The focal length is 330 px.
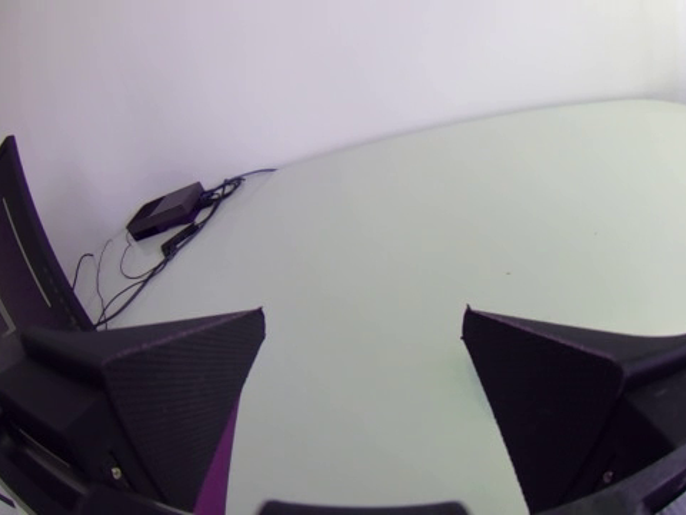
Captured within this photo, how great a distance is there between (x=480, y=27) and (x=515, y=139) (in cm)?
27.0

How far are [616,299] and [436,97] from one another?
0.586 meters

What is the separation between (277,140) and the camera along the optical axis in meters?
0.760

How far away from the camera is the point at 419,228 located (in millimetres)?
460

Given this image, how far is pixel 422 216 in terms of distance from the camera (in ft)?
1.562

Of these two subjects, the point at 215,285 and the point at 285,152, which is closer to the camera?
the point at 215,285

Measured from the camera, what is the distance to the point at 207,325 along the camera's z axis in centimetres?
7.8

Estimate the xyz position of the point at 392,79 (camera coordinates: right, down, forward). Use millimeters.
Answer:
(107, -395, 641)

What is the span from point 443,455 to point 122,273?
2.595 feet

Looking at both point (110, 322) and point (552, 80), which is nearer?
point (110, 322)

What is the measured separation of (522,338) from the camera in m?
0.072

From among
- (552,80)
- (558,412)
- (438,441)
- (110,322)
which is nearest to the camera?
(558,412)

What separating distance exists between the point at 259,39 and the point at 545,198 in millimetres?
657

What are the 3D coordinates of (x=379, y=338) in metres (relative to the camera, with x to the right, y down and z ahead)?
(0.039, 0.089, 0.348)

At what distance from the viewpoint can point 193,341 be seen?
7.0 centimetres

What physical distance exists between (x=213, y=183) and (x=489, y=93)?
76.3 cm

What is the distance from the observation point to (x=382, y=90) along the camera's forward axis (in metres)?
0.662

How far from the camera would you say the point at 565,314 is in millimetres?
281

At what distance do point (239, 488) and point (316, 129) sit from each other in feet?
2.375

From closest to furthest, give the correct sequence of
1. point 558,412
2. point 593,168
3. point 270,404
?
point 558,412 < point 270,404 < point 593,168

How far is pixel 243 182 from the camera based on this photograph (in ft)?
2.683

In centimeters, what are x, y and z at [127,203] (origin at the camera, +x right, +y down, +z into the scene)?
(-71.5, -16.1, 89.5)
